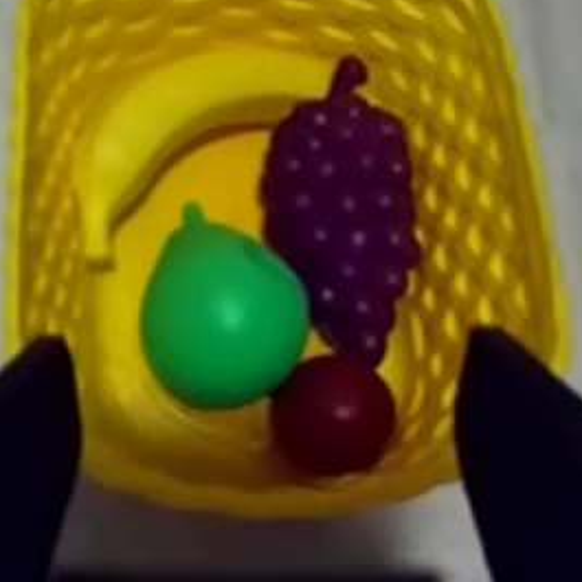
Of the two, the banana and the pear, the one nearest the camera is the pear.
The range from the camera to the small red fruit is 30 cm.
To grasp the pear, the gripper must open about 6 cm.
